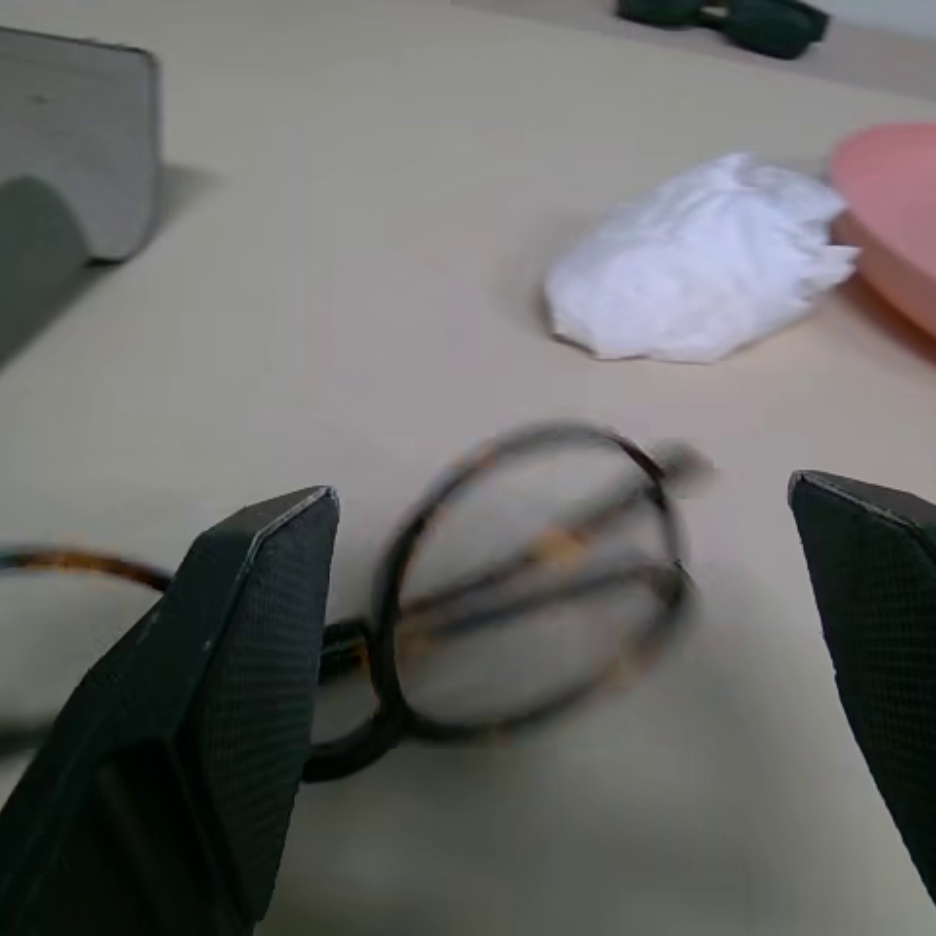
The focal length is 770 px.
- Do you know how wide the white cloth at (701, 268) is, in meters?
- About 0.050 m
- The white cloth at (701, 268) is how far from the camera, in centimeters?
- About 21.0 cm
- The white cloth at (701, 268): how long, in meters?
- About 0.092 m
